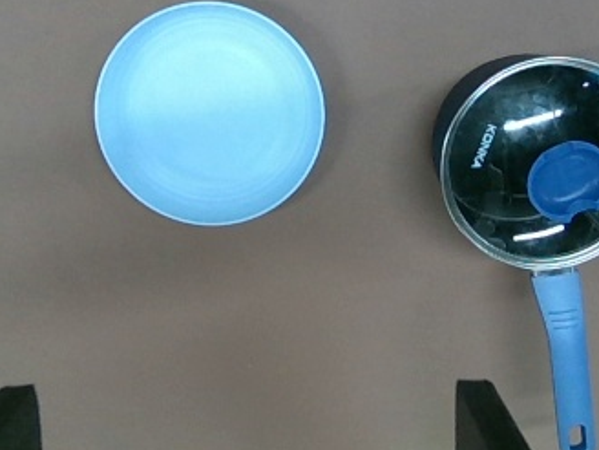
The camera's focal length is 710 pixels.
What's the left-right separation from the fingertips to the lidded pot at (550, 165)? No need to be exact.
195 mm right
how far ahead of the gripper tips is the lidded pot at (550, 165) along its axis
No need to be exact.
336 mm
